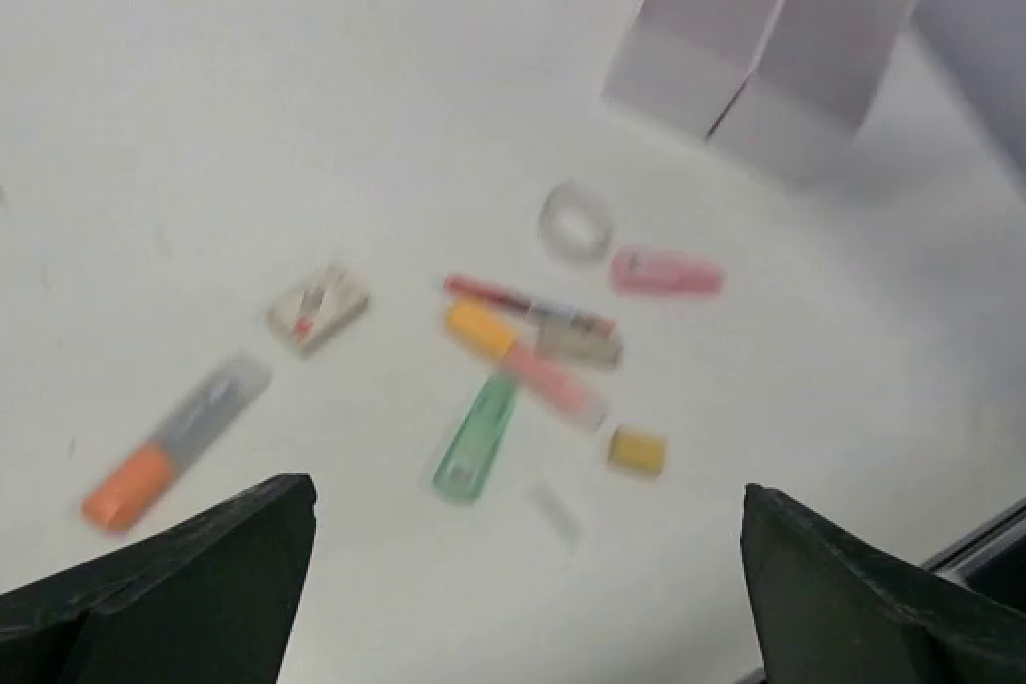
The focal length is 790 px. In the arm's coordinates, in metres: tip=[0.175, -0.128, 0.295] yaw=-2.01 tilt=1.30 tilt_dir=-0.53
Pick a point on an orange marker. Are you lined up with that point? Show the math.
Orange marker: pixel (119, 501)
Where the gripper would land if lowered vertically: (378, 654)
Error right in the image ≈ -0.135 m
Error up in the image ≈ 0.066 m
Image right, in the arm's axes = (cos(yaw), sin(yaw)) = (cos(-2.01), sin(-2.01)) = (-0.425, -0.905)
Image up, in the arm's axes = (-sin(yaw), cos(yaw)) = (0.905, -0.425)
Move = error right × image right + error up × image up = -0.135 × (-0.425, -0.905) + 0.066 × (0.905, -0.425) = (0.117, 0.094) m
Goal = tip + move = (0.175, -0.128) + (0.117, 0.094) = (0.292, -0.034) m
Distance to move = √(0.117² + 0.094²) = 0.150 m
Lined up (within 0.02 m)? 0.150 ≥ 0.02, so no
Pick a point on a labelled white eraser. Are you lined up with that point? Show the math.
Labelled white eraser: pixel (328, 300)
Where the gripper would land if lowered vertically: (378, 654)
Error right in the image ≈ -0.048 m
Error up in the image ≈ 0.198 m
Image right, in the arm's axes = (cos(yaw), sin(yaw)) = (cos(-2.01), sin(-2.01)) = (-0.425, -0.905)
Image up, in the arm's axes = (-sin(yaw), cos(yaw)) = (0.905, -0.425)
Move = error right × image right + error up × image up = -0.048 × (-0.425, -0.905) + 0.198 × (0.905, -0.425) = (0.200, -0.041) m
Goal = tip + move = (0.175, -0.128) + (0.200, -0.041) = (0.375, -0.169) m
Distance to move = √(0.200² + (-0.041)²) = 0.204 m
Lined up (within 0.02 m)? 0.204 ≥ 0.02, so no
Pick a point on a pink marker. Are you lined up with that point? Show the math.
Pink marker: pixel (638, 270)
Where the gripper would land if lowered vertically: (378, 654)
Error right in the image ≈ 0.153 m
Error up in the image ≈ 0.260 m
Image right, in the arm's axes = (cos(yaw), sin(yaw)) = (cos(-2.01), sin(-2.01)) = (-0.425, -0.905)
Image up, in the arm's axes = (-sin(yaw), cos(yaw)) = (0.905, -0.425)
Move = error right × image right + error up × image up = 0.153 × (-0.425, -0.905) + 0.260 × (0.905, -0.425) = (0.170, -0.249) m
Goal = tip + move = (0.175, -0.128) + (0.170, -0.249) = (0.345, -0.377) m
Distance to move = √(0.170² + (-0.249)²) = 0.301 m
Lined up (within 0.02 m)? 0.301 ≥ 0.02, so no
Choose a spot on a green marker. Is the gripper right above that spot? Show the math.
Green marker: pixel (467, 461)
Where the gripper would land if lowered vertically: (378, 654)
Error right in the image ≈ 0.040 m
Error up in the image ≈ 0.107 m
Image right, in the arm's axes = (cos(yaw), sin(yaw)) = (cos(-2.01), sin(-2.01)) = (-0.425, -0.905)
Image up, in the arm's axes = (-sin(yaw), cos(yaw)) = (0.905, -0.425)
Move = error right × image right + error up × image up = 0.040 × (-0.425, -0.905) + 0.107 × (0.905, -0.425) = (0.080, -0.082) m
Goal = tip + move = (0.175, -0.128) + (0.080, -0.082) = (0.255, -0.210) m
Distance to move = √(0.080² + (-0.082)²) = 0.115 m
Lined up (within 0.02 m)? 0.115 ≥ 0.02, so no
